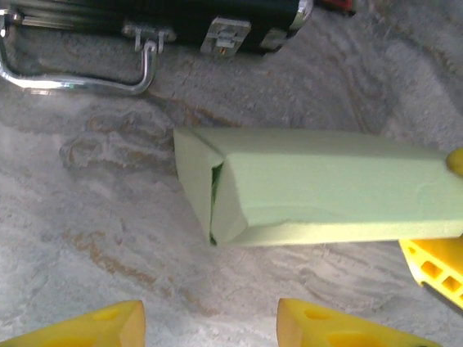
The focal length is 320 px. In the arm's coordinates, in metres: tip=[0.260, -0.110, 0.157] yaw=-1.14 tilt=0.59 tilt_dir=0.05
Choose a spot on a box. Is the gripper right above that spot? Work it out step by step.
Box: pixel (332, 192)
Spot straight below the gripper: (161, 264)
Error right in the picture ≈ 0.057 m
Error up in the picture ≈ 0.040 m
Picture right, in the arm's axes = (cos(yaw), sin(yaw)) = (cos(-1.14), sin(-1.14)) = (0.418, -0.909)
Picture up, in the arm's axes = (-sin(yaw), cos(yaw)) = (0.909, 0.418)
Move = error right × picture right + error up × picture up = 0.057 × (0.418, -0.909) + 0.040 × (0.909, 0.418) = (0.060, -0.035) m
Target = tip + move = (0.260, -0.110) + (0.060, -0.035) = (0.320, -0.145) m
Length of the move = √(0.060² + (-0.035)²) = 0.069 m
Lined up (within 0.02 m)? 0.069 ≥ 0.02, so no
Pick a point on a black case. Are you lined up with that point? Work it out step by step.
Black case: pixel (143, 12)
Spot straight below the gripper: (161, 264)
Error right in the picture ≈ -0.019 m
Error up in the picture ≈ 0.156 m
Picture right, in the arm's axes = (cos(yaw), sin(yaw)) = (cos(-1.14), sin(-1.14)) = (0.418, -0.909)
Picture up, in the arm's axes = (-sin(yaw), cos(yaw)) = (0.909, 0.418)
Move = error right × picture right + error up × picture up = -0.019 × (0.418, -0.909) + 0.156 × (0.909, 0.418) = (0.134, 0.082) m
Target = tip + move = (0.260, -0.110) + (0.134, 0.082) = (0.394, -0.028) m
Length of the move = √(0.134² + 0.082²) = 0.157 m
Lined up (within 0.02 m)? 0.157 ≥ 0.02, so no
